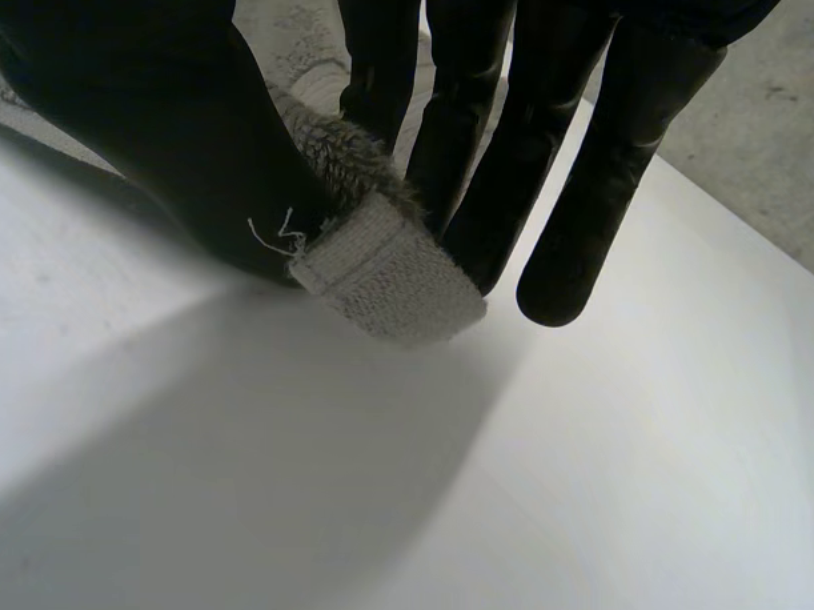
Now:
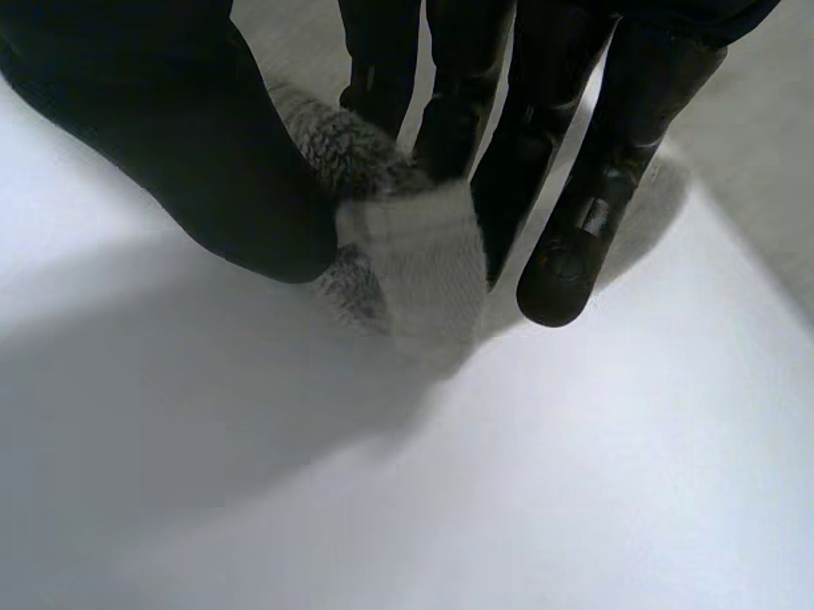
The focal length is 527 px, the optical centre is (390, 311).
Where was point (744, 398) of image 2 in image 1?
[678, 278]
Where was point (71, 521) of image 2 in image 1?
out of view
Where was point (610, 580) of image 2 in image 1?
[552, 454]
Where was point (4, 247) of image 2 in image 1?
out of view
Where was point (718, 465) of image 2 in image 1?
[661, 337]
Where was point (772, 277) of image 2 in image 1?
[688, 180]
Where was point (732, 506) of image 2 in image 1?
[683, 372]
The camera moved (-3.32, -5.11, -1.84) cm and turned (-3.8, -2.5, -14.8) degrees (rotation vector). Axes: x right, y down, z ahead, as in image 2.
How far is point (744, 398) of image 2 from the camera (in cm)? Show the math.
Match in image 1: (678, 278)
Lens distortion: small
Corrected for the turn = (678, 278) rotated by (3.8, 2.5, 14.8) degrees = (712, 322)
Parallax in y = 322 - 398 = -76 px
Pixels from centre = 322 - 311 = 11 px
Depth = (focal length × move down - pixels from centre × move ahead) / parallax = (527 × (-5.11) - 11 × (-1.84)) / (-76) = (-2692.97 - (-20.24)) / (-76) = -2672.73 / (-76) = 35.2 cm
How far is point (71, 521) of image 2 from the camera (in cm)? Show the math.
Match in image 1: out of view, so can't triangulate
Depth by eye ≈ 11.4 cm
